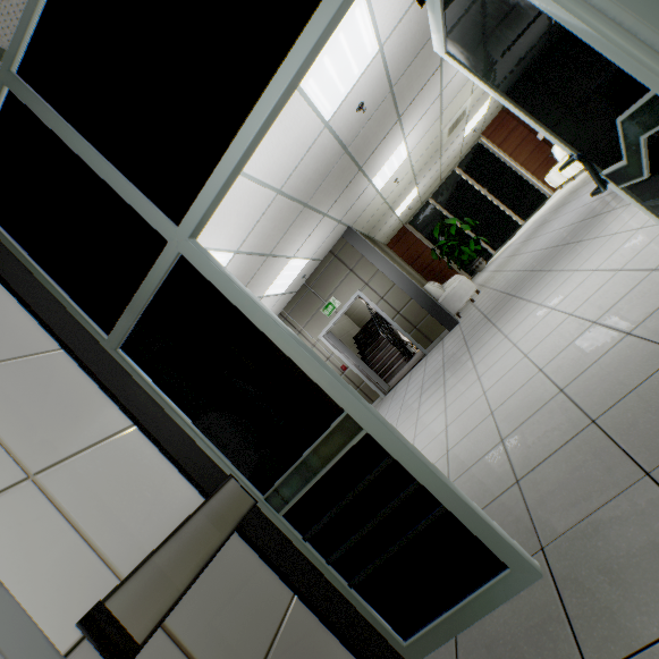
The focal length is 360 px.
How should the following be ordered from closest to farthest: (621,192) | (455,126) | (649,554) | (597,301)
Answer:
(649,554) < (621,192) < (597,301) < (455,126)

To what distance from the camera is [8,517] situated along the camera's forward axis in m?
1.14

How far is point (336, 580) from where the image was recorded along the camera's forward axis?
5.45ft

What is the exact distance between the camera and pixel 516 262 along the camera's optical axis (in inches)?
299

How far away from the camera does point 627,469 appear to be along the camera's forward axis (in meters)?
1.43

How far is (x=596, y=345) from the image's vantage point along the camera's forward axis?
2335 millimetres

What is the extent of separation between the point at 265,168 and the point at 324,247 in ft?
13.2

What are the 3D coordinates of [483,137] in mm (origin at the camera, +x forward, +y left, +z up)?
(12561, -5467, 6817)

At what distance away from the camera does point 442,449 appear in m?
3.18

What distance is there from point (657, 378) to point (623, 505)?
693mm

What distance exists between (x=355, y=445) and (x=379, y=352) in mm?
10048

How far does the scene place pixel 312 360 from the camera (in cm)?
153

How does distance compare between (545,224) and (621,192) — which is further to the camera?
(545,224)

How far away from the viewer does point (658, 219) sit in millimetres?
1850

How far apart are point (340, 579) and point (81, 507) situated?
1112mm

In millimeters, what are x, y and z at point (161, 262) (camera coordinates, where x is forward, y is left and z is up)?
(1672, 767, 310)

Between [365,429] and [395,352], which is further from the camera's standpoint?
[395,352]

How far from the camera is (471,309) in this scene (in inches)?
312

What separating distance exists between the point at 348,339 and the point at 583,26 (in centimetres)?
1180

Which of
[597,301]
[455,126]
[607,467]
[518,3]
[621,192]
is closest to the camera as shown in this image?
[518,3]

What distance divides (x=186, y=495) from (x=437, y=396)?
3.73 meters

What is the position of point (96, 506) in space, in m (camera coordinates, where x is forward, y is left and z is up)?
(1.32, 0.82, -0.62)

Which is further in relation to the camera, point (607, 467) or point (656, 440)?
point (607, 467)
